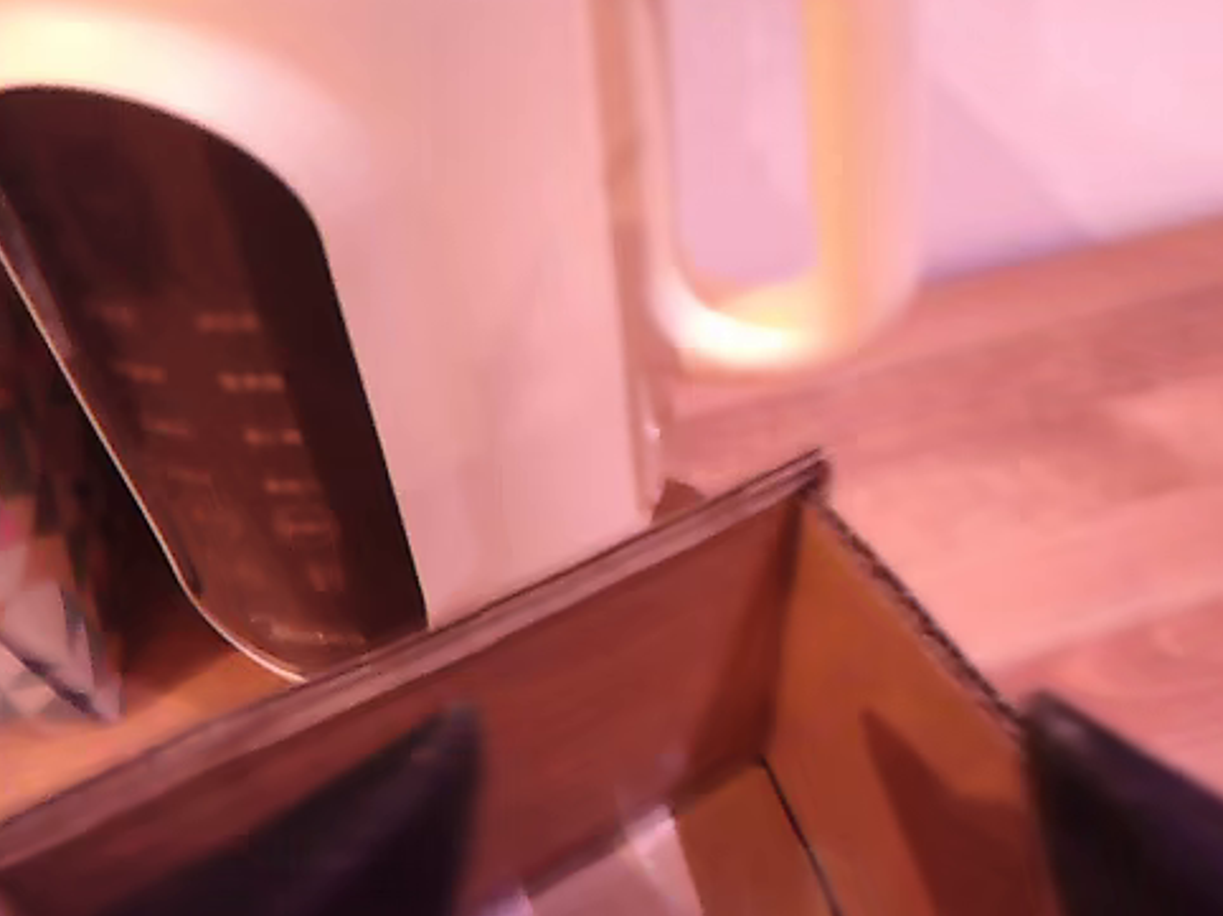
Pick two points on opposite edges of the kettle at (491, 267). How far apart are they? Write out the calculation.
Physical span ≈ 19.9 cm
Edges: (6, 267), (914, 267)
Span in pixels = 914 - 6 = 908 px
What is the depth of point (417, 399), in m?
0.258
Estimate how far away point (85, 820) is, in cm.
17.2
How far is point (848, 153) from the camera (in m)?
0.254
